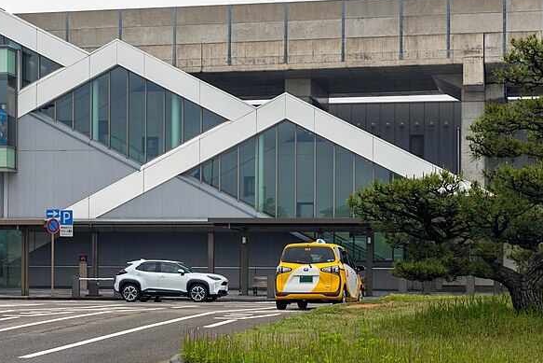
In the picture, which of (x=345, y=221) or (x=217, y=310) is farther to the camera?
(x=345, y=221)

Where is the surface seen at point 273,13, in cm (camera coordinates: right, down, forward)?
(9, -842, 5337)

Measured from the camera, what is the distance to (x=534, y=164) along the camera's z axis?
15.5 meters

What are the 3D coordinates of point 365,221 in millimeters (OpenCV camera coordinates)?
(1445, 616, 16468)

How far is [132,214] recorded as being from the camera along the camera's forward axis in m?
45.6

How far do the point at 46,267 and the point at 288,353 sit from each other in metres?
36.5

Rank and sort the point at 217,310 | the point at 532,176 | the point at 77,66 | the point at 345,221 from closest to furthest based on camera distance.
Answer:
the point at 532,176 → the point at 217,310 → the point at 345,221 → the point at 77,66

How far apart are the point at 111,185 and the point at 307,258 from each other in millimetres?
19838

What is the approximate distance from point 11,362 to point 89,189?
34.4m

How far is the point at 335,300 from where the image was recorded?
28.4 m

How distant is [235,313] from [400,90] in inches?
1406

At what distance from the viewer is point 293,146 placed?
4501 cm

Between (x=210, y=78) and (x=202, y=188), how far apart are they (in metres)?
12.1

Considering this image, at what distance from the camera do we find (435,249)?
631 inches

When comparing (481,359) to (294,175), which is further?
(294,175)

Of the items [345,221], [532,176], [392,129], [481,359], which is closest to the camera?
[481,359]

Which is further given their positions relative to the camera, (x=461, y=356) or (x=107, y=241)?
(x=107, y=241)

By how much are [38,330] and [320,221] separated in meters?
22.0

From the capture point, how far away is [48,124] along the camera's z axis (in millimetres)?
50223

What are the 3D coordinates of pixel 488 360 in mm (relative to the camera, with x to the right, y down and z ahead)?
(2494, 2058, 12396)

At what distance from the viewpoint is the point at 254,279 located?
4338 cm

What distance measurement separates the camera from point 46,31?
2126 inches

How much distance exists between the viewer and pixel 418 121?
2404 inches
